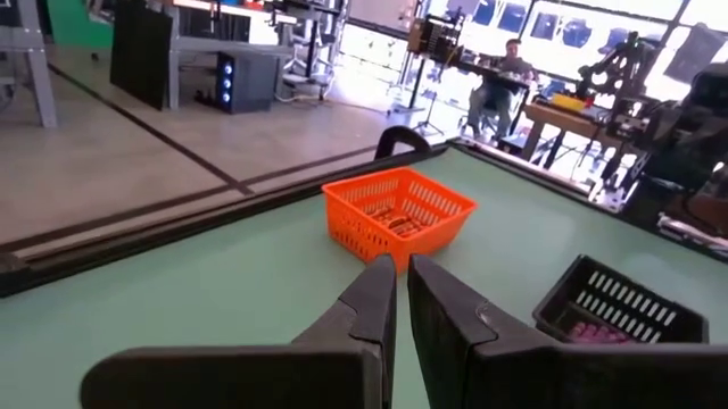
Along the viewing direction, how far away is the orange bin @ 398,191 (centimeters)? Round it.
About 49 cm.

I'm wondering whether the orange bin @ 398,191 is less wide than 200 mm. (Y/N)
Y

